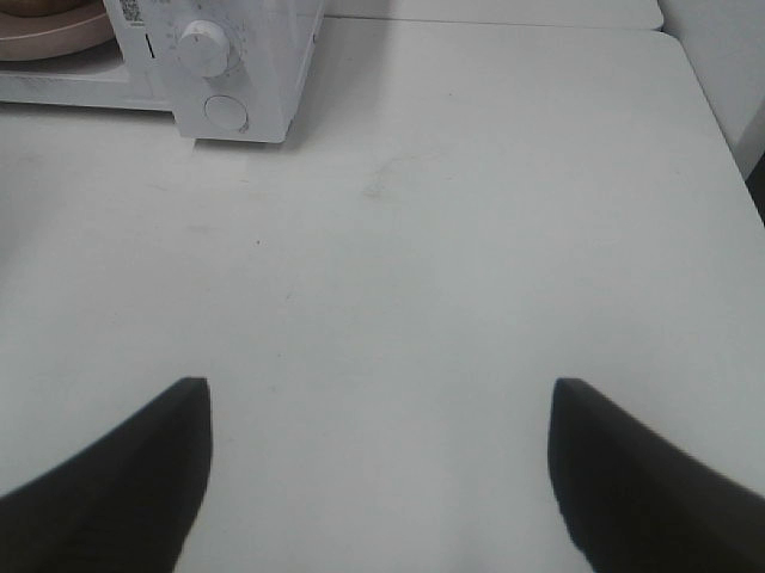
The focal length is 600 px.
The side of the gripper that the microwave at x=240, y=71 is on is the left.
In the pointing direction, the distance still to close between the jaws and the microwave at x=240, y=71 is 0.386 meters.
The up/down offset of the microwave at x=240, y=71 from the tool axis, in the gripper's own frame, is 0.047 meters up.
